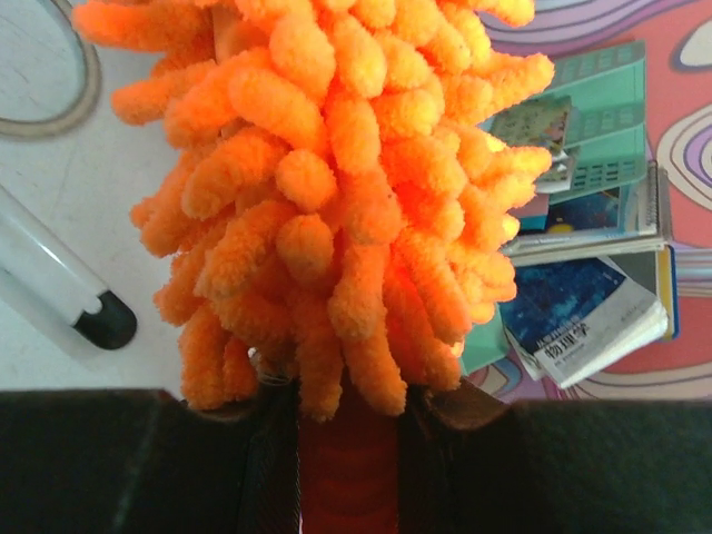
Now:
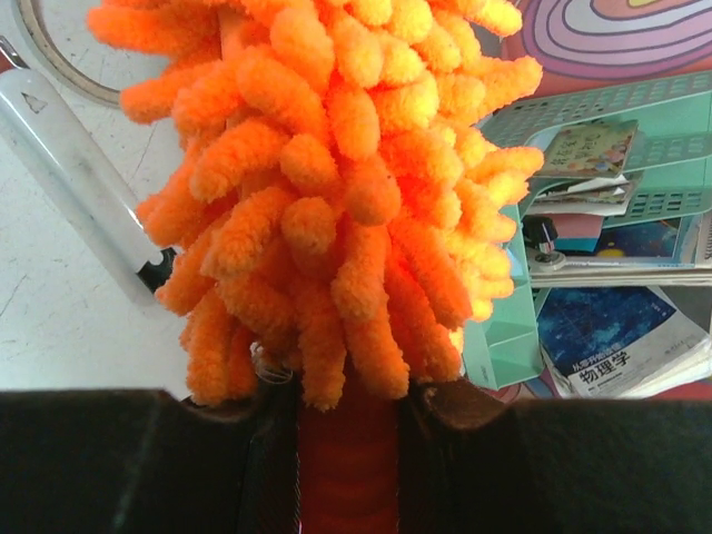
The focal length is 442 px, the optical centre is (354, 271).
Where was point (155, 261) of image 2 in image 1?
[92, 310]
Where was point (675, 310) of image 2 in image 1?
[625, 277]
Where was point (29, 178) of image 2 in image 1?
out of view
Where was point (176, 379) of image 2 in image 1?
hidden
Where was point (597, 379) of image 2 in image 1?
[562, 353]
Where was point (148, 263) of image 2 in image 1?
[84, 312]
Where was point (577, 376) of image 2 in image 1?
[543, 352]
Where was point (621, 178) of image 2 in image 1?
[563, 155]
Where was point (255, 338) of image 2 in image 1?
moved
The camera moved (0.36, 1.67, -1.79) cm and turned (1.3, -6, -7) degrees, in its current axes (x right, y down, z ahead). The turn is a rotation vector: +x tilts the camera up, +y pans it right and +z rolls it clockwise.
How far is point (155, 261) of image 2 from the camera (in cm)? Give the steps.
Same point in image 1: (92, 310)
Lens distortion: small
Corrected for the turn = (92, 310) rotated by (-1.3, 6, 7) degrees = (148, 290)
Disparity in y = 290 - 261 = 29 px
Pixels from centre = 290 - 271 = 19 px
Depth = (focal length * move down - pixels from centre * move ahead) / disparity = (442 * 1.67 - 19 * (-1.79)) / 29 = (738.14 - (-34.01)) / 29 = 772.15 / 29 = 26.6 cm
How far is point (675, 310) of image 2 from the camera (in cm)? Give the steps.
Same point in image 1: (625, 277)
Lens distortion: small
Corrected for the turn = (625, 277) rotated by (-1.3, 6, 7) degrees = (690, 326)
Disparity in y = 326 - 310 = 16 px
Pixels from centre = 326 - 271 = 55 px
Depth = (focal length * move down - pixels from centre * move ahead) / disparity = (442 * 1.67 - 55 * (-1.79)) / 16 = (738.14 - (-98.45)) / 16 = 836.59 / 16 = 52.3 cm
